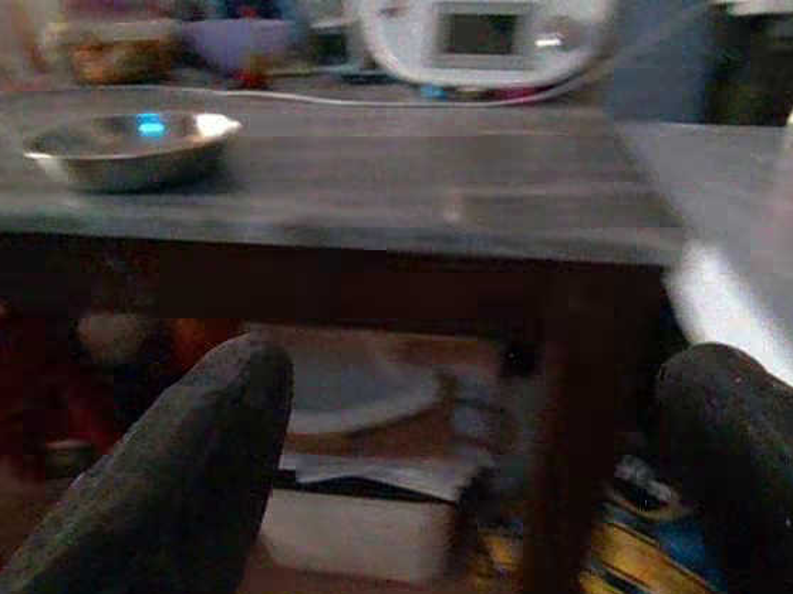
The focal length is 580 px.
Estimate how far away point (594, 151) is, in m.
0.470
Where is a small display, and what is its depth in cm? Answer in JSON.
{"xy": [471, 34], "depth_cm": 63.8}
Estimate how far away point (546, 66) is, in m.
0.621
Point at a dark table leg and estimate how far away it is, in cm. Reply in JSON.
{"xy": [600, 316], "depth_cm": 34.7}
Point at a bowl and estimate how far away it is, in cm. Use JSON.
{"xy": [134, 162], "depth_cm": 35.5}
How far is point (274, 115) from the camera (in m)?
0.576
